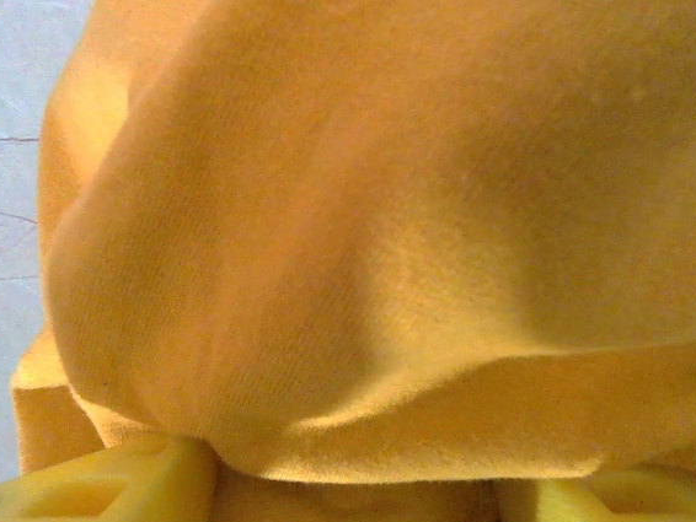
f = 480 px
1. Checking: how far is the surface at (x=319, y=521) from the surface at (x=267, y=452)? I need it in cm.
approximately 2.2 cm
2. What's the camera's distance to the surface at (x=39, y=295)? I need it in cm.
approximately 11.0 cm
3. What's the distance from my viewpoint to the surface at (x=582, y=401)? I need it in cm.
approximately 5.9 cm
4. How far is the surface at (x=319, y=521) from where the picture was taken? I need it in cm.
approximately 7.8 cm
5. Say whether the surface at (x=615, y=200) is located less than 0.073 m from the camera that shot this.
yep
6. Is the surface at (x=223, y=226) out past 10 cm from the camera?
nope
